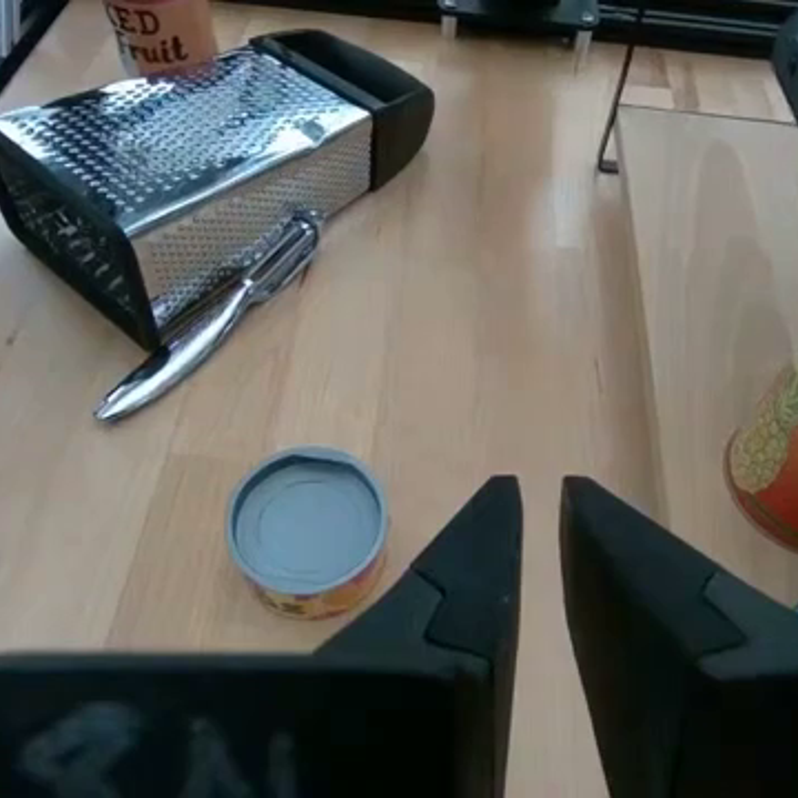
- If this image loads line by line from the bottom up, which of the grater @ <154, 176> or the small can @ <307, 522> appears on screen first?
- The small can.
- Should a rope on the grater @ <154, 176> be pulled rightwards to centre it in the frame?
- Yes.
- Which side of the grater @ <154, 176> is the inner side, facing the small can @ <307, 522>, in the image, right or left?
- Right.
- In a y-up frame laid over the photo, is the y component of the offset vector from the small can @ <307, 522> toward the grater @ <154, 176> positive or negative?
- Positive.
